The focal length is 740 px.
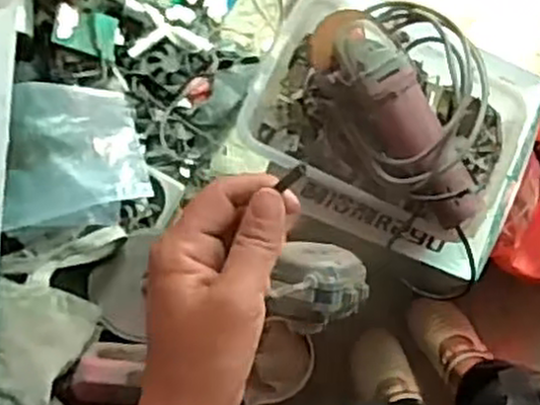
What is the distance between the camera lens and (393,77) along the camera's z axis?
81.0 cm

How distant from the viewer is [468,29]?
1531mm

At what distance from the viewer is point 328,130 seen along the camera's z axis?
92.3 cm

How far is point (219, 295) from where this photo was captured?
1.223 feet

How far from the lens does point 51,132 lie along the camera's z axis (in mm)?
1324

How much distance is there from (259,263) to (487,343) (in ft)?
3.52

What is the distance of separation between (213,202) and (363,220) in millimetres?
587

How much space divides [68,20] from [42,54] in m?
0.07

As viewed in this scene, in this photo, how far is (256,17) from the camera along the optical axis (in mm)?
1486

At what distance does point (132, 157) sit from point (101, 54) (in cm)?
18.6

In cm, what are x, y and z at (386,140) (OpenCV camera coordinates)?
(13.9, -7.2, 86.5)

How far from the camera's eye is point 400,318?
1328 mm

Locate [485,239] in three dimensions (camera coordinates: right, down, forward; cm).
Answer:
(28.4, 4.9, 94.5)

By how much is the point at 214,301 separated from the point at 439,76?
2.115 feet

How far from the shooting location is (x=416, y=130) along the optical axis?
0.82 metres

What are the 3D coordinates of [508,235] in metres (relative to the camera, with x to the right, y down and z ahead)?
(0.399, 0.055, 1.187)

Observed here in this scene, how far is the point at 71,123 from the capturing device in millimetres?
1334
